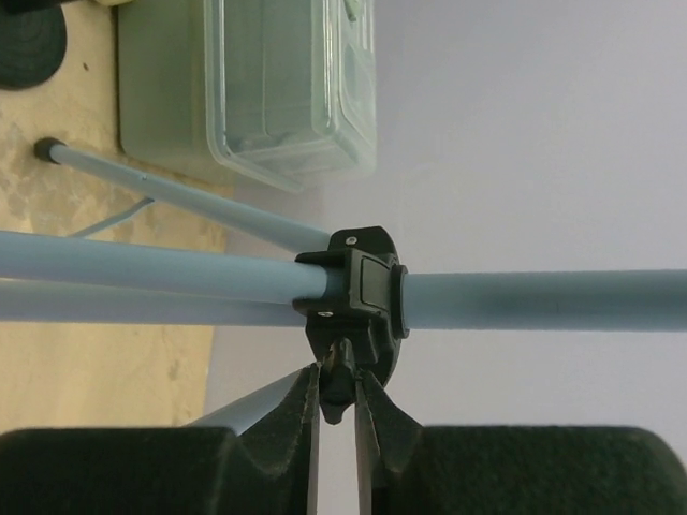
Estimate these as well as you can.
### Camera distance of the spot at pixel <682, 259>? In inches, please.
19.4 in

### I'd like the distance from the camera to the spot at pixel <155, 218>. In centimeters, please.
49.0 cm

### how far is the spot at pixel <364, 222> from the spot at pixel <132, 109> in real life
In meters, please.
0.290 m

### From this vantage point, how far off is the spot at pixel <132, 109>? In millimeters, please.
429 mm

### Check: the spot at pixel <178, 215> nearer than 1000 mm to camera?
Yes

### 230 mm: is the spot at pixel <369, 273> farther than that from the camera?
No

